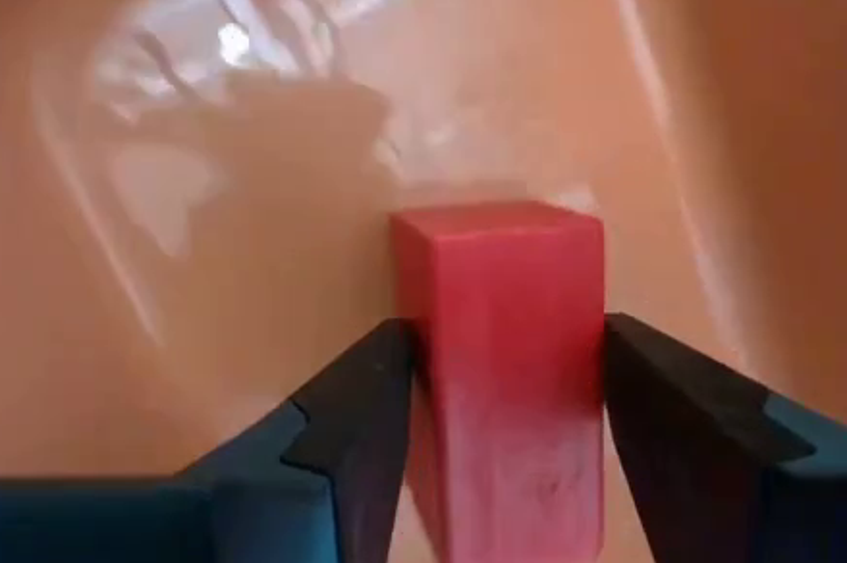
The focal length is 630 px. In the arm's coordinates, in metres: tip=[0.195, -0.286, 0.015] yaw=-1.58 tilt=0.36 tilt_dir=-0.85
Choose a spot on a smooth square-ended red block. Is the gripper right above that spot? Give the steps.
Smooth square-ended red block: at (500, 261)
Where the gripper would land: (497, 341)
Gap right in the image ~ -0.005 m
Gap up in the image ~ 0.017 m
Image right, in the arm's axes = (cos(yaw), sin(yaw)) = (cos(-1.58), sin(-1.58)) = (-0.009, -1.000)
Image up, in the arm's axes = (-sin(yaw), cos(yaw)) = (1.000, -0.009)
Move = gap right * image right + gap up * image up = -0.005 * (-0.009, -1.000) + 0.017 * (1.000, -0.009) = (0.017, 0.005) m
Target = tip + move = (0.195, -0.286) + (0.017, 0.005) = (0.212, -0.281) m
Length of the move = sqrt(0.017**2 + 0.005**2) = 0.018 m
Lined up (within 0.02 m)? 0.018 < 0.02, so yes
